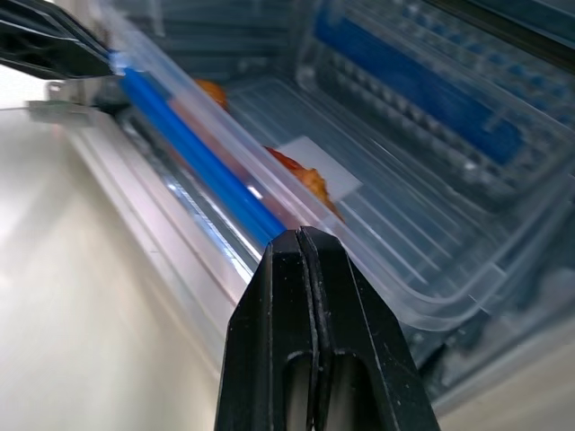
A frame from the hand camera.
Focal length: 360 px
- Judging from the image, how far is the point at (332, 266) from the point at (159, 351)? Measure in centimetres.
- 14 centimeters
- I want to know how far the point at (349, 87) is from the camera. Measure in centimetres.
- 31 centimeters
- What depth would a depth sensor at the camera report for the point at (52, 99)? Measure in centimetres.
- 20 centimeters
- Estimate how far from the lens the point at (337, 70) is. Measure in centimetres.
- 31 centimeters
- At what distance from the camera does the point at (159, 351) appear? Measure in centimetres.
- 18 centimeters
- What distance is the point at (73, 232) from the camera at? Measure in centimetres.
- 21 centimeters
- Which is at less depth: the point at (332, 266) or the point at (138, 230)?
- The point at (332, 266)
